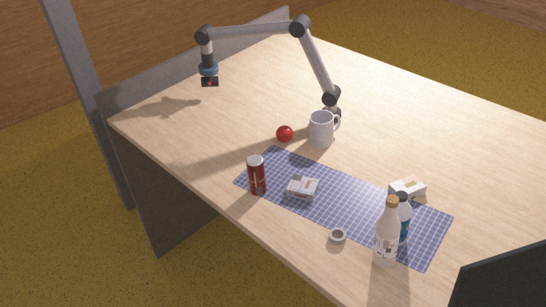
Please report the distance between the lens and the bottle @ (387, 234).
1: 1.97m 2: 1.10m 3: 0.61m 4: 3.54m
2

distance from camera to the box @ (303, 187)?
1: 0.64m 2: 1.39m
2

Estimate the distance between the camera and point (48, 253).
1: 2.47m 2: 1.56m 3: 0.99m
1

Need the farther of point (74, 244) and the can @ (256, 175) from the camera.
1: point (74, 244) 2: the can @ (256, 175)
1

From where this photo was taken, how far away is point (194, 146)?
1: 1.09m 2: 3.66m 3: 2.45m 4: 1.63m
4

Can you estimate how far the can @ (256, 175) is from the bottle @ (387, 234)?
1: 0.44m 2: 0.26m
1

